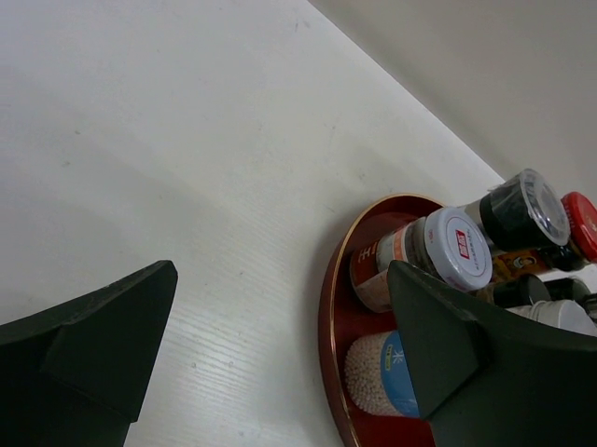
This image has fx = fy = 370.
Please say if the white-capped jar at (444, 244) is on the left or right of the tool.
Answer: right
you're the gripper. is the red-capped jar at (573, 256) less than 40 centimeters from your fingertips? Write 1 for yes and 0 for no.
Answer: 1
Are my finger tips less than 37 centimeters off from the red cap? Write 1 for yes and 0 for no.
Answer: 1
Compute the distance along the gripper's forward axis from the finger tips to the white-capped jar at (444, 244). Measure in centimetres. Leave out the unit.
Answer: 6.1
